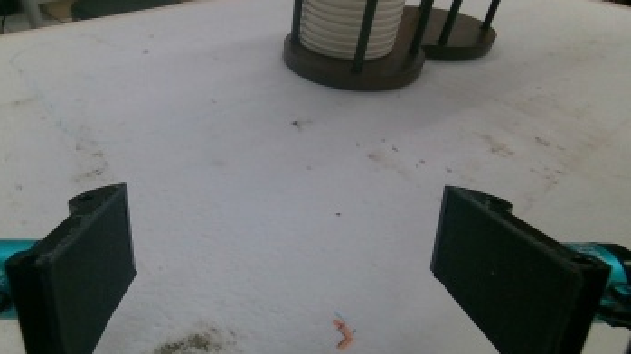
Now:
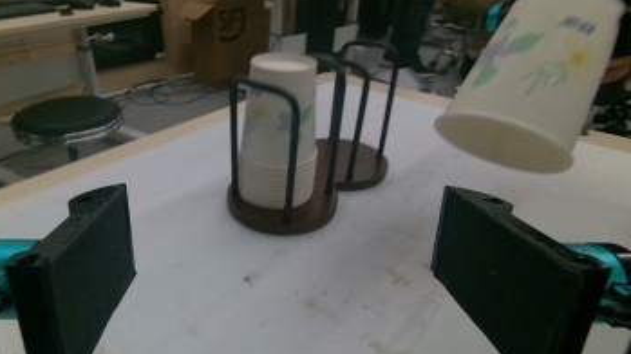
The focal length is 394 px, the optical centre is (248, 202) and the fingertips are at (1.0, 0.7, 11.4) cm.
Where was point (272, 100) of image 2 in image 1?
out of view
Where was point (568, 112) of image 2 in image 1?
out of view
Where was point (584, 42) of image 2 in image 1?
out of view
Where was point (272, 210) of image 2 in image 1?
[338, 59]
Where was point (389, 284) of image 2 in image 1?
[485, 151]
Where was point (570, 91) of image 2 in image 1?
out of view
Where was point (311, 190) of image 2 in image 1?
[392, 45]
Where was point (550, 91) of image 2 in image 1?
out of view
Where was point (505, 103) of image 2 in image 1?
out of view
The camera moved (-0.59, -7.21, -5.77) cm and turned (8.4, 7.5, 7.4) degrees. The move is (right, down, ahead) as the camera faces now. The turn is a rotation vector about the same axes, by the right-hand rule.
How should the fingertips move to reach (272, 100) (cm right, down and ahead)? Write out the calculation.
Match in image 1: out of view, so can't triangulate
Estimated depth ~ 30.9 cm
Right of the camera = (x - centre x) * depth / focal length = (272 - 248) * 30.9 / 394 = 1.9 cm
Down from the camera = (y - centre y) * depth / focal length = (100 - 202) * 30.9 / 394 = -8.0 cm
Offset = (right, down, depth) - fingertips = (1.9, -8.0, 30.9) - (1.0, 0.7, 11.4) = (0.9, -8.7, 19.5) cm
Between the fingers? no
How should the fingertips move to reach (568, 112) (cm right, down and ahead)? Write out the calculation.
Match in image 1: out of view, so can't triangulate
Estimated depth ~ 18.7 cm
Right of the camera ~ 15.4 cm
Down from the camera ~ -4.3 cm
Offset = (right, down, depth) - fingertips = (15.4, -4.3, 18.7) - (1.0, 0.7, 11.4) = (14.4, -5.0, 7.3) cm
Between the fingers? no
